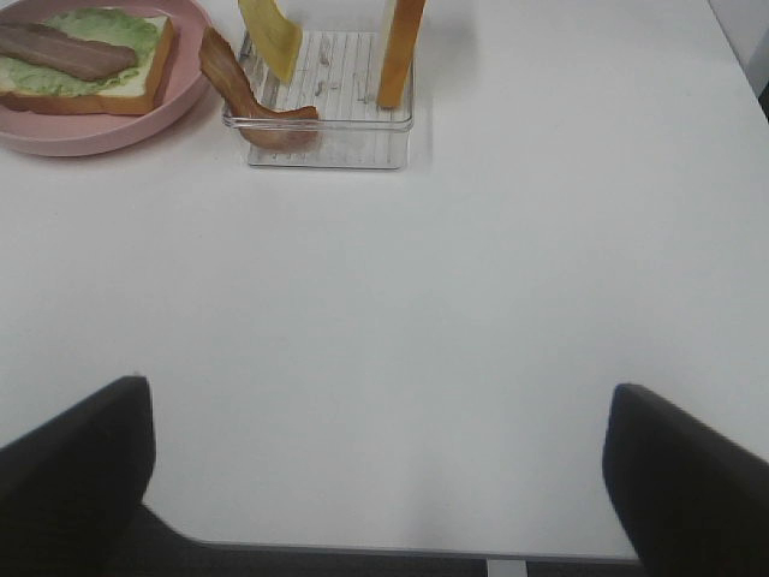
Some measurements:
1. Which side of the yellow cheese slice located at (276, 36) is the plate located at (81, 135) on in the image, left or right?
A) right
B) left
B)
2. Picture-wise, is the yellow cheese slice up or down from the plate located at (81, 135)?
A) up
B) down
A)
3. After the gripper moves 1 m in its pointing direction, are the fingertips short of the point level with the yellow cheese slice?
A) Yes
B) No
B)
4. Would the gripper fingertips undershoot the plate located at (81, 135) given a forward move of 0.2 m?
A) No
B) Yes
B)
